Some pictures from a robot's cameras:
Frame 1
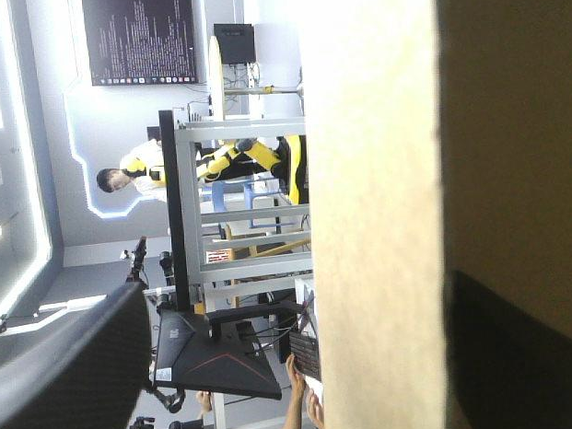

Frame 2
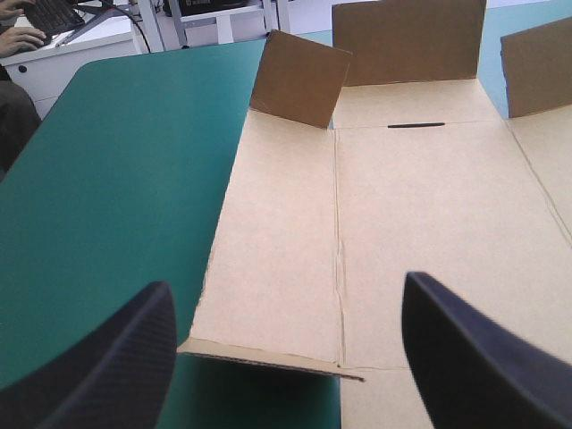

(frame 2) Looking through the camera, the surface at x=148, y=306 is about 0.1 metres away.
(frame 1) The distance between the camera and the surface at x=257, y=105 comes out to 5.1 metres.
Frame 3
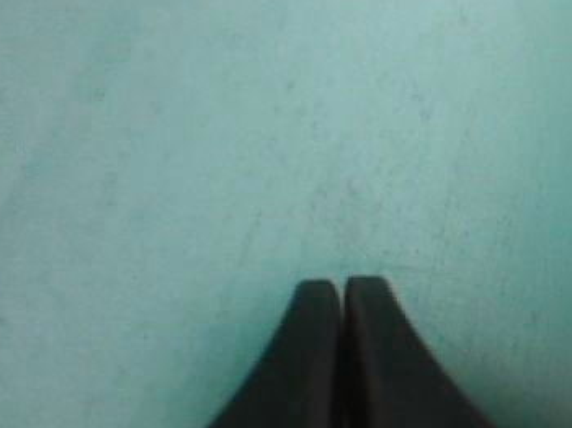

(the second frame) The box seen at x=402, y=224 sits 0.4 metres from the camera.
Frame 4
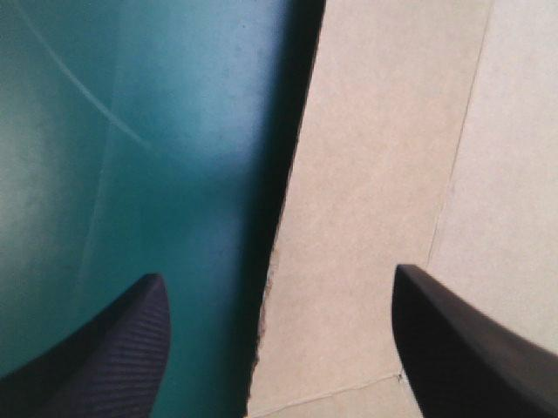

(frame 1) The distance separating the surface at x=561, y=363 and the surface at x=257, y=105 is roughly 5.2 metres.
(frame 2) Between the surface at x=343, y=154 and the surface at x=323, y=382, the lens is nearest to the surface at x=323, y=382.
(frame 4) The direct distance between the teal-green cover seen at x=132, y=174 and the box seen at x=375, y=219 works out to 0.1 metres.
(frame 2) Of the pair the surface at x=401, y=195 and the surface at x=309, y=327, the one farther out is the surface at x=401, y=195.
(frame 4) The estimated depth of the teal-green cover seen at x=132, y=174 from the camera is 0.2 metres.
